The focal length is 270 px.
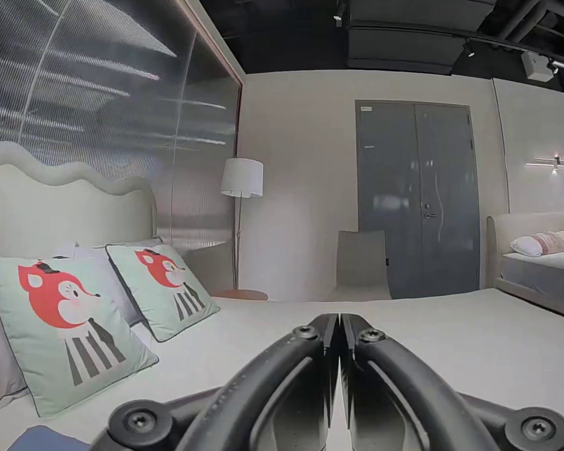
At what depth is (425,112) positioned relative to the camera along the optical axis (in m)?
2.651

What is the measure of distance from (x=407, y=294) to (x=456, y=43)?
2829mm

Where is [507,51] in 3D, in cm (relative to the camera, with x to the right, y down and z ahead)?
(304.5, -248.2, 233.1)

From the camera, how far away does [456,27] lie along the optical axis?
1.733 meters

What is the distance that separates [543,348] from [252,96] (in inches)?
135.95

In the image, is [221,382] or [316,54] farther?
[316,54]

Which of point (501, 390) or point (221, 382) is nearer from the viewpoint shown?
point (501, 390)

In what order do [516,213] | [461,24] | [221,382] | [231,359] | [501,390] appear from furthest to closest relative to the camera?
[516,213] > [461,24] > [231,359] > [221,382] > [501,390]

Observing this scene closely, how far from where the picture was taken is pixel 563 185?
2.179m

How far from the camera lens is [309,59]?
2937mm

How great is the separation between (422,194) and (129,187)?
2.725 m

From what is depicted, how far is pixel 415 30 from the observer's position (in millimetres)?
1919

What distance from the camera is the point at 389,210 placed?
9.056ft

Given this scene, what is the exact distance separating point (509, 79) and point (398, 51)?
1.770m

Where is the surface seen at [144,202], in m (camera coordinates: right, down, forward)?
(-0.811, -0.115, 1.488)

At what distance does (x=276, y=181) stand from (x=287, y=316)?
2.030 metres

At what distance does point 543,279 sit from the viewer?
4.981 feet

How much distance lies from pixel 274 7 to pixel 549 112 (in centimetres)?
412.8

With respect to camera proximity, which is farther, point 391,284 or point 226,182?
point 391,284

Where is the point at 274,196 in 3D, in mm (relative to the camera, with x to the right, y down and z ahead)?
(-91, -320, 2989)

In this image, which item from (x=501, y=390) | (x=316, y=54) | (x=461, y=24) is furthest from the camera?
(x=316, y=54)

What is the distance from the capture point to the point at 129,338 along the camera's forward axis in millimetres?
664

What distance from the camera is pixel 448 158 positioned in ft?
8.544
